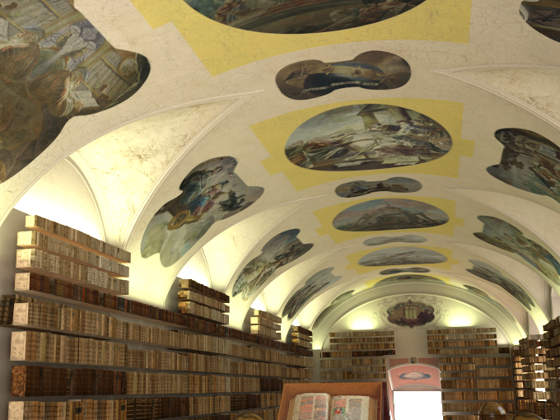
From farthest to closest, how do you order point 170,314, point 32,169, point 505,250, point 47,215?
point 505,250 → point 170,314 → point 47,215 → point 32,169

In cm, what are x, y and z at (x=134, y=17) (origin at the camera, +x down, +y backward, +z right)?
(-272, -1031, -206)

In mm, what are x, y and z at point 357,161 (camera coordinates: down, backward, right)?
(-1212, -18627, 1935)

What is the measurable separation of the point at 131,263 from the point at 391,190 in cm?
846

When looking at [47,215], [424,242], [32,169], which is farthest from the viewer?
[424,242]

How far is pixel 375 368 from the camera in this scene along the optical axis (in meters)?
38.2

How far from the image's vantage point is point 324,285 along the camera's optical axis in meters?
33.8

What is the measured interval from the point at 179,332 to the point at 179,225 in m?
3.38

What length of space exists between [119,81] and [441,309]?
30.5 metres

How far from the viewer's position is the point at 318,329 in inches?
1577

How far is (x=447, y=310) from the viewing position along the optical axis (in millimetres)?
38920

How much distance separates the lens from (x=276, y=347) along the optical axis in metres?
29.3

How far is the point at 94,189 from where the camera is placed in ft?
50.8

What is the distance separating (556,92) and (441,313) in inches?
1072

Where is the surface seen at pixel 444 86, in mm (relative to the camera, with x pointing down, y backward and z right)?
(-2265, -13648, 2998)

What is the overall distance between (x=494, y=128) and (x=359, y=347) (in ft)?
82.5

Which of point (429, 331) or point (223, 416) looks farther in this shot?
point (429, 331)

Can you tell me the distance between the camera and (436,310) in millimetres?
39042

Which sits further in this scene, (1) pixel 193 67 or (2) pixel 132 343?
(2) pixel 132 343

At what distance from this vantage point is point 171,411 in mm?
17291

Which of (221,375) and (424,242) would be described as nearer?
(221,375)

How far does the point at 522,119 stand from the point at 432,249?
16.3 metres

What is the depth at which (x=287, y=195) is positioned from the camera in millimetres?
20136
